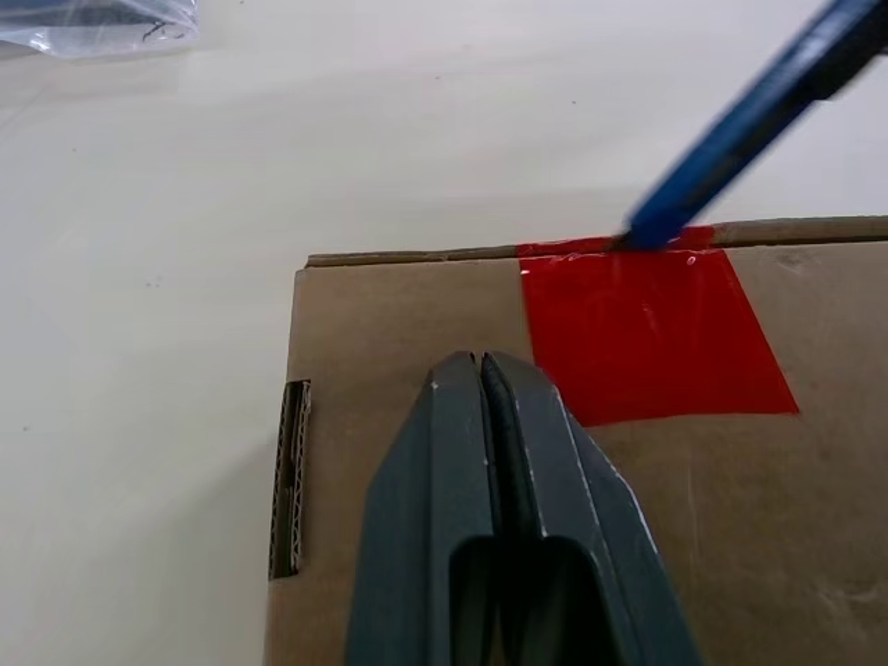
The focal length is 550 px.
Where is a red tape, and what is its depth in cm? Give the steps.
Location: (638, 335)
Edge pixels: (532, 343), (760, 327)
Size in pixels = √((760 - 532)² + (343 - 327)²) = 229 px
Actual size ≈ 4.7 cm
Depth = focal length × actual size / size in pixels = 550 × 4.7 / 229 = 11.3 cm
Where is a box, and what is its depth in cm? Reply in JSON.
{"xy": [354, 389], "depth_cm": 10.5}
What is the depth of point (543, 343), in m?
0.11
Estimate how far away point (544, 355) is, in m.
0.11
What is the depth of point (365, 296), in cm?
11.5
